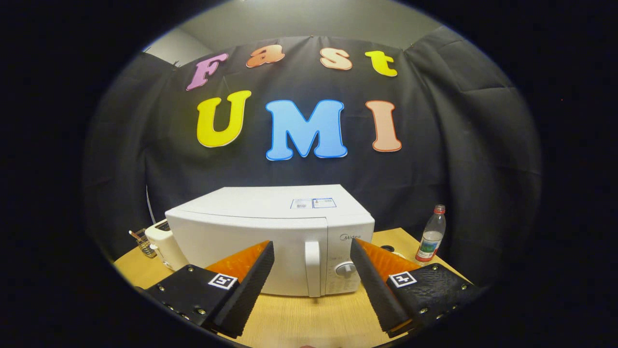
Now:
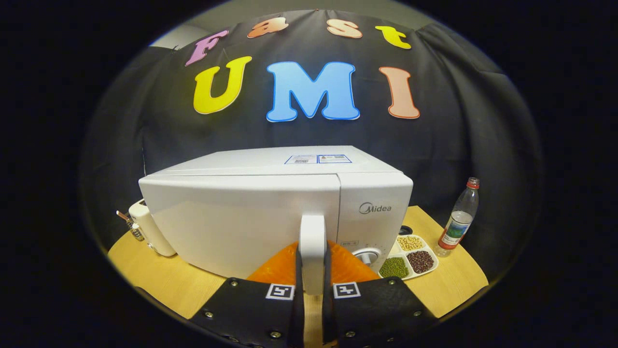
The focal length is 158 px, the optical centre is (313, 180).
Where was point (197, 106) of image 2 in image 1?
[200, 138]
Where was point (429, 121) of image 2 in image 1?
[410, 150]
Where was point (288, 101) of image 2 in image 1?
[285, 141]
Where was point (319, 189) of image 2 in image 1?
[316, 228]
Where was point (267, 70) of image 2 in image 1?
[265, 108]
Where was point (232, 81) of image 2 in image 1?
[234, 116]
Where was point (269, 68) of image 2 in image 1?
[268, 107]
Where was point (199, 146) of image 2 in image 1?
[204, 176]
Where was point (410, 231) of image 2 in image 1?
[392, 249]
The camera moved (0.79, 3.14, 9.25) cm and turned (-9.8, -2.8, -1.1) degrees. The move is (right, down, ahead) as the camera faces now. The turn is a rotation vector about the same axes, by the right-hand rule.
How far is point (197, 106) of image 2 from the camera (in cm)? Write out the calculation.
In image 1: (200, 138)
Lens distortion: too large to triangulate
Estimated depth ≈ 48.9 cm
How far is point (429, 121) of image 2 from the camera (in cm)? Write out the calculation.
In image 1: (410, 150)
Lens distortion: too large to triangulate
Estimated depth ≈ 48.8 cm
